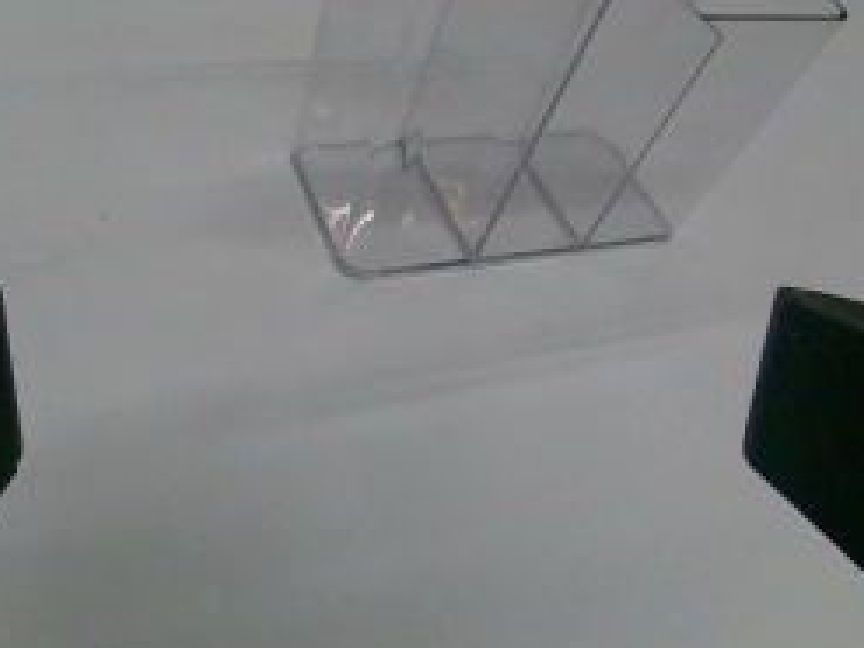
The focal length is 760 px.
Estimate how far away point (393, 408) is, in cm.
20.0
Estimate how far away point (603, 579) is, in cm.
18.1
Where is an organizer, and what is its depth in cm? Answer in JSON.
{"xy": [571, 33], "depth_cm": 18.9}
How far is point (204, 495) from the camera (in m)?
0.175
